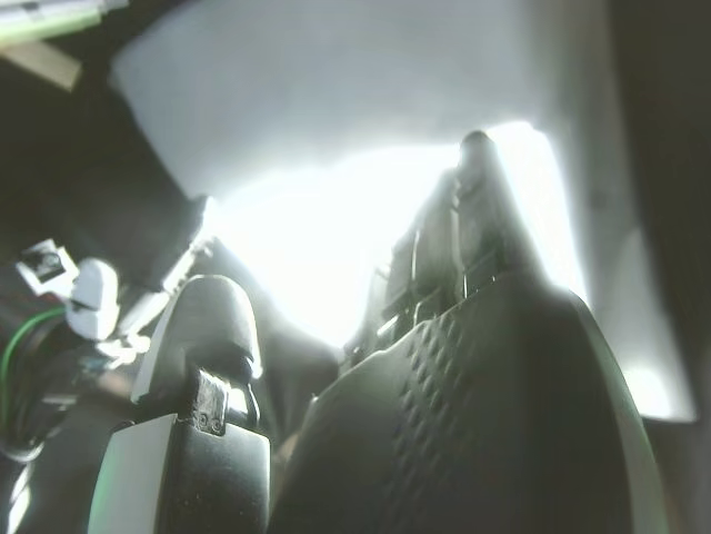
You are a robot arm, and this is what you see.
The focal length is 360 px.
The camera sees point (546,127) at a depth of 31.6 cm.
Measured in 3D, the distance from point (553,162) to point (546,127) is 3.6 cm.
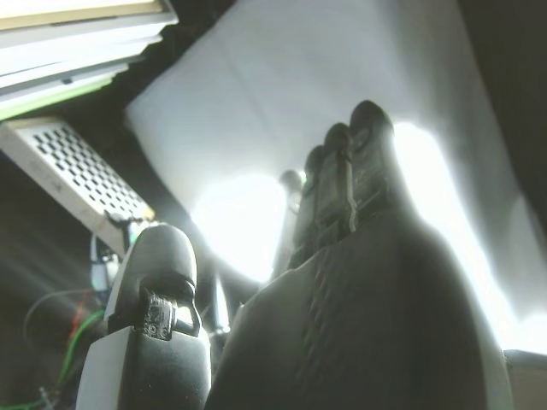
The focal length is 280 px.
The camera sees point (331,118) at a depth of 35.1 cm.
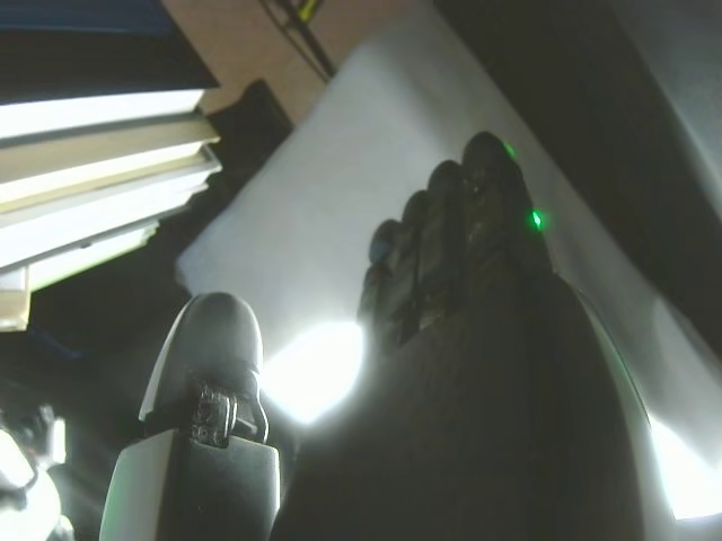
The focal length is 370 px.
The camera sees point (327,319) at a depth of 51.8 cm.
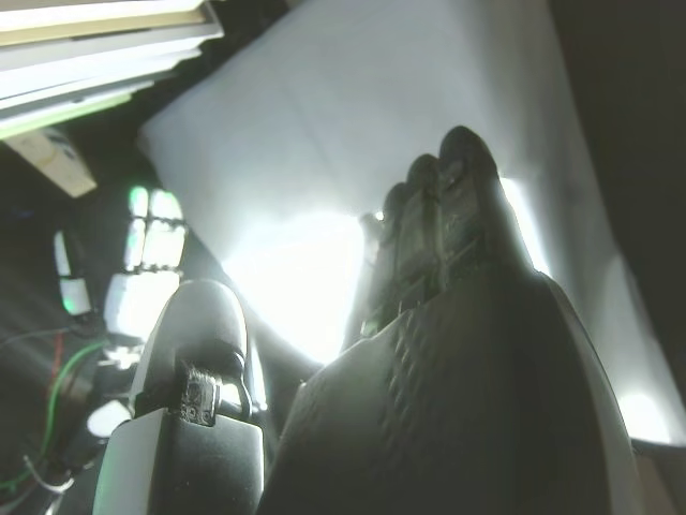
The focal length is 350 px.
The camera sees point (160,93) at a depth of 43.1 cm.
